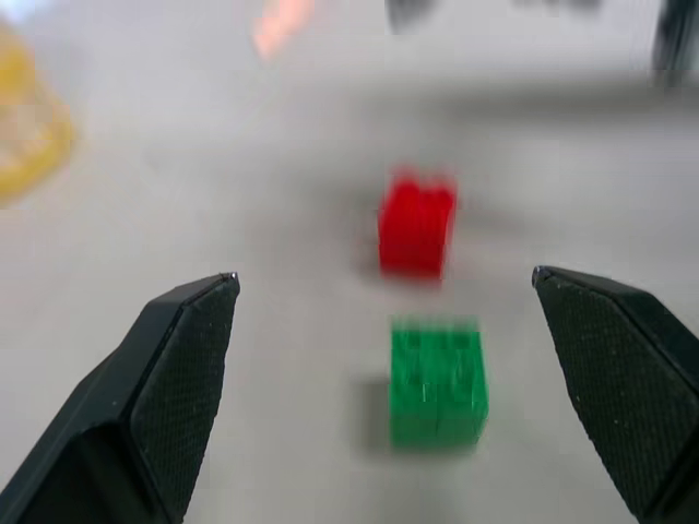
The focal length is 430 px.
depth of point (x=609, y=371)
7.4 cm

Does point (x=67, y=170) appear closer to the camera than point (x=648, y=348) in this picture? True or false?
false

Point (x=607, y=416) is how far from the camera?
7.5 cm

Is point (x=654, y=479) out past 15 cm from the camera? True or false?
false

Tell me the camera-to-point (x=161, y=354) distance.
6.5 cm

